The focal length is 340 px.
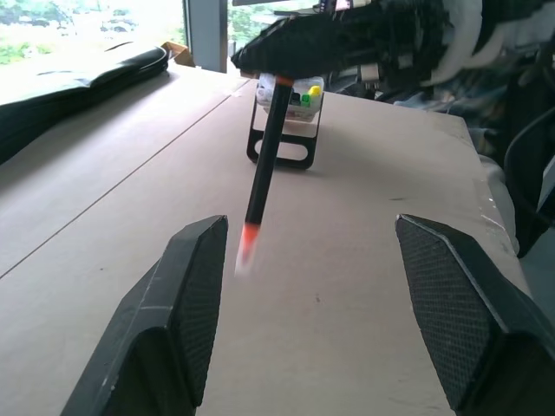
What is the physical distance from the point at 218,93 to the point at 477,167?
402 mm

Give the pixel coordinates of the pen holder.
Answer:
[290,113]

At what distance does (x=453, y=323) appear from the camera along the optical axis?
0.227 feet

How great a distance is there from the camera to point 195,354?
0.068 m

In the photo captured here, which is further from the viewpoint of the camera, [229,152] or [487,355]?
[229,152]

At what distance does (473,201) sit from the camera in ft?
1.207

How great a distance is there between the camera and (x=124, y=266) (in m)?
0.240

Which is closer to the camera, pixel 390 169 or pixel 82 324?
pixel 82 324

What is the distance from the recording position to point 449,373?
0.070 m

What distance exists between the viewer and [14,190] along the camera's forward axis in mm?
305

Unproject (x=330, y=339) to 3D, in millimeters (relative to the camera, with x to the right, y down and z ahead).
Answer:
(33, 81, 213)

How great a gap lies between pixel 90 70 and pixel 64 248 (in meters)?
0.364

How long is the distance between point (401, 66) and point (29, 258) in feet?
0.861

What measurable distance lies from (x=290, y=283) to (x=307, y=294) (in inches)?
0.57

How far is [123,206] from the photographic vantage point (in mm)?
294

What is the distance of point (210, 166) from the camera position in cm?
37.3

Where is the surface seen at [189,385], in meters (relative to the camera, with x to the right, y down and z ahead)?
(-0.017, 0.034, 0.067)
